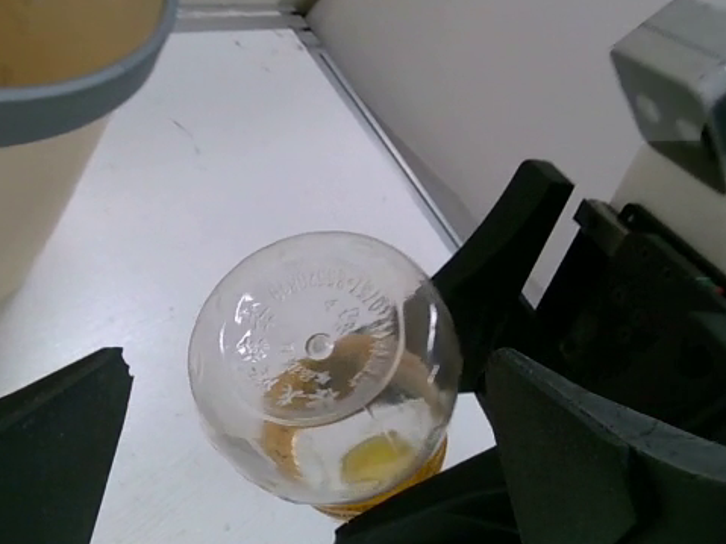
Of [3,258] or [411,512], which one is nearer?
[411,512]

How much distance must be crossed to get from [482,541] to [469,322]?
0.250 ft

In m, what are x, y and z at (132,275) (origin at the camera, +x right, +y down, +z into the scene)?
(-0.188, 0.002, 0.472)

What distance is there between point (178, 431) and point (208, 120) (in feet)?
1.09

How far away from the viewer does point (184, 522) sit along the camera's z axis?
0.40 metres

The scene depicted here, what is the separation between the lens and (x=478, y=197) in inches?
32.03

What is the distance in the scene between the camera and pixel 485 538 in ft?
0.59

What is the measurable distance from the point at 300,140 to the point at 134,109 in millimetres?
196

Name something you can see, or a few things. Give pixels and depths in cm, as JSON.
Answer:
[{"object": "bin", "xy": [5, 108], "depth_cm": 20.1}]

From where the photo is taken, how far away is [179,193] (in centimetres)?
54.3

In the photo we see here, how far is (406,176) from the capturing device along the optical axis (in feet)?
2.58

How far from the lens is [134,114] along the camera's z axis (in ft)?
1.82

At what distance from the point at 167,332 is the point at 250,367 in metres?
0.34

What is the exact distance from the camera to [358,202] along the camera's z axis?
697 mm

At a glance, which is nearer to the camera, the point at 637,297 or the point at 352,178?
the point at 637,297

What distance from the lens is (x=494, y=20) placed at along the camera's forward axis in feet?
2.43

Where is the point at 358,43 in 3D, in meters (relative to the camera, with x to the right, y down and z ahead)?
(-0.008, -0.321, 0.844)

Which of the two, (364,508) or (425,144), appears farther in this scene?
(425,144)
